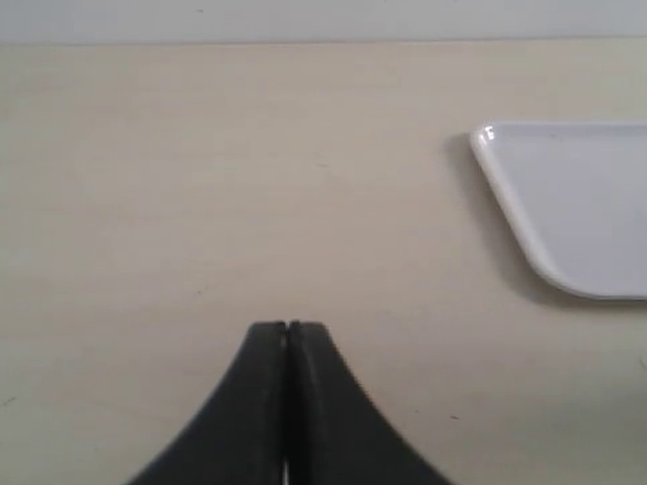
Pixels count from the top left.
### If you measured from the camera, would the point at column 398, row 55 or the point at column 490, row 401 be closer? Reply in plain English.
Of the point at column 490, row 401 and the point at column 398, row 55, the one nearer the lens is the point at column 490, row 401.

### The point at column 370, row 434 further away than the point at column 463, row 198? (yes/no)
No.

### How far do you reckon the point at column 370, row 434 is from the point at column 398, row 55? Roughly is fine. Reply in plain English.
The direct distance between the point at column 370, row 434 and the point at column 398, row 55 works out to 535 millimeters.

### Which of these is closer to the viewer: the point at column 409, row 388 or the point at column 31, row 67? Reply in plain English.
The nearer to the camera, of the point at column 409, row 388 and the point at column 31, row 67, is the point at column 409, row 388.

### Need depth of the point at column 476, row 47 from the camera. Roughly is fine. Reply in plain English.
Looking through the camera, the point at column 476, row 47 is about 593 millimeters away.

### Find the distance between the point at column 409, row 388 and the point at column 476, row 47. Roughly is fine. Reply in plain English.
distance from the point at column 409, row 388 to the point at column 476, row 47 is roughly 386 millimeters

